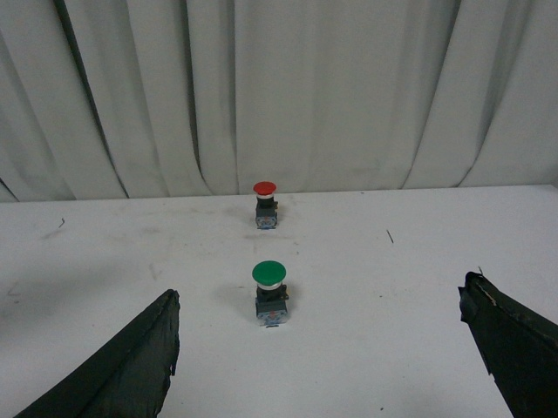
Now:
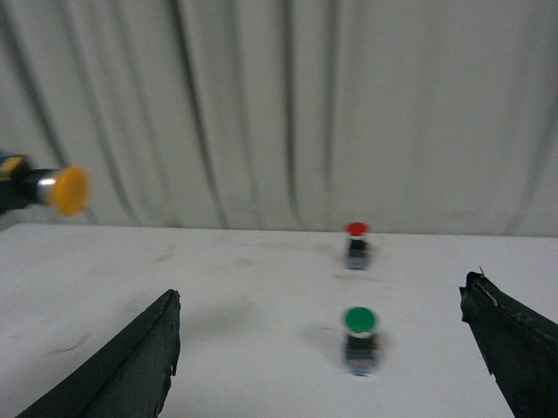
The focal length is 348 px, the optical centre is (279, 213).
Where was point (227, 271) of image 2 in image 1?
[130, 241]
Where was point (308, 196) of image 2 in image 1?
[214, 158]
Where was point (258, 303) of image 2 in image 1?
[166, 270]
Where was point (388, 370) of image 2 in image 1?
[298, 318]
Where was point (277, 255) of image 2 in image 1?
[185, 221]
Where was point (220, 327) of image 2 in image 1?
[124, 300]
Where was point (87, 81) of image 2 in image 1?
out of view
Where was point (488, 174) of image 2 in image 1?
[383, 131]
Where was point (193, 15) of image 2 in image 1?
out of view
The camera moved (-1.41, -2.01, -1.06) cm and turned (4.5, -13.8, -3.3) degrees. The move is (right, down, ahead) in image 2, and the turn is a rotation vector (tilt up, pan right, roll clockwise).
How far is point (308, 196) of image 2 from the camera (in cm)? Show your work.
In image 1: (214, 158)
Lens distortion: small
Corrected for the turn = (214, 158) rotated by (-4.5, 13.8, 3.3) degrees = (301, 185)
Parallax in y = 185 - 196 = -11 px
Pixels from centre = 185 - 213 = -28 px
Depth = (focal length · move down - pixels from centre · move ahead) / parallax = (348 · (-2.01) - (-28) · (-1.06)) / (-11) = (-699.48 - 29.68) / (-11) = -729.16 / (-11) = 66.3 cm
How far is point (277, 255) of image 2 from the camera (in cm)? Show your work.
In image 1: (185, 221)
Lens distortion: small
Corrected for the turn = (185, 221) rotated by (-4.5, 13.8, 3.3) degrees = (270, 245)
Parallax in y = 245 - 255 = -10 px
Pixels from centre = 245 - 213 = 32 px
Depth = (focal length · move down - pixels from centre · move ahead) / parallax = (348 · (-2.01) - 32 · (-1.06)) / (-10) = (-699.48 - (-33.92)) / (-10) = -665.56 / (-10) = 66.6 cm
